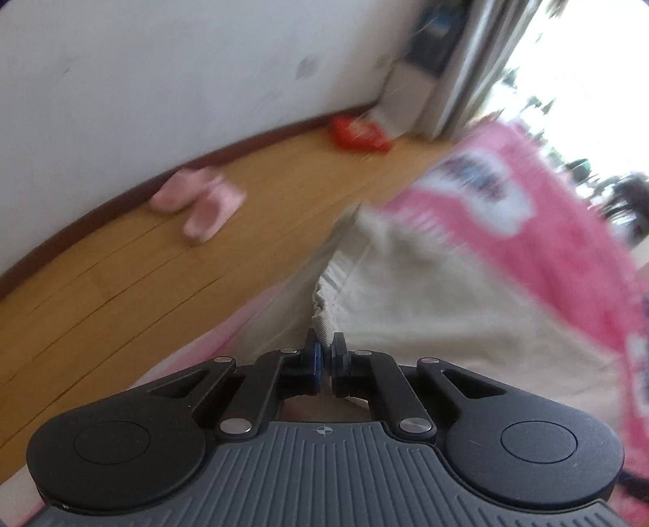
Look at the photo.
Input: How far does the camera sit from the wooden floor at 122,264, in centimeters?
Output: 69.8cm
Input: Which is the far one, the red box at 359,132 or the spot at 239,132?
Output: the red box at 359,132
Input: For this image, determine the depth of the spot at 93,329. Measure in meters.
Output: 0.584m
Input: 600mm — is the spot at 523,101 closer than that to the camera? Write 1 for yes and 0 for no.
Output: 0
